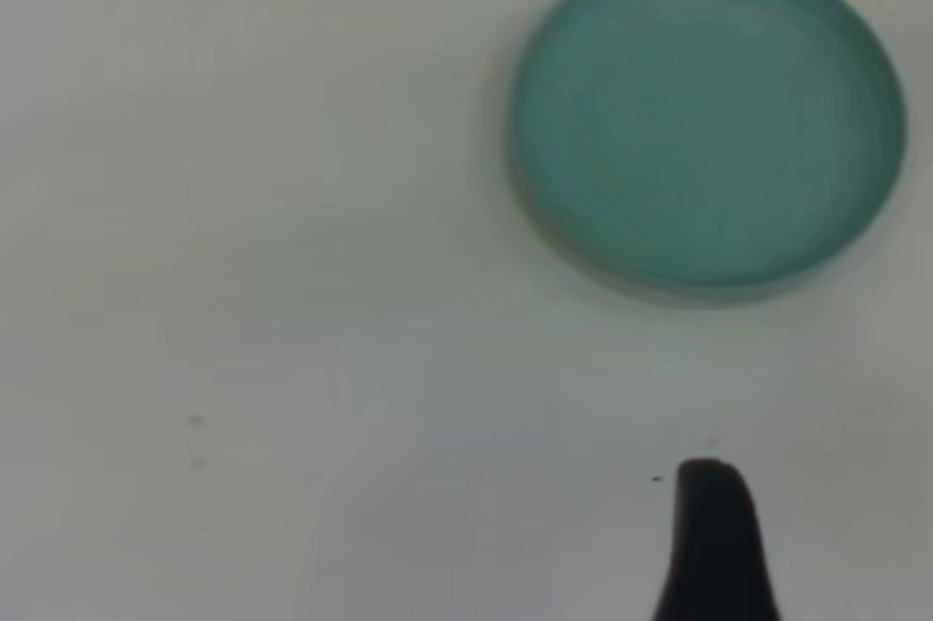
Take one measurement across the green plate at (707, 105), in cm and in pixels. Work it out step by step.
True size ≈ 19.7 cm
Opposite edges: (512, 123), (904, 123)
Size in the image = 904 - 512 = 392 px
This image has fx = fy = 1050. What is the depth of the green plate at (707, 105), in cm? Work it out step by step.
Depth = focal length * true size / size in the image = 1050 * 19.7 / 392 = 52.8 cm
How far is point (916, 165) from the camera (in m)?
0.541
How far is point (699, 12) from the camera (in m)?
0.561
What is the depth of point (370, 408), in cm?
48.2
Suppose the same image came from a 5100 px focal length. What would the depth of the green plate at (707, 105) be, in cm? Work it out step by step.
Depth = focal length * true size / size in the image = 5100 * 19.7 / 392 = 256.3 cm
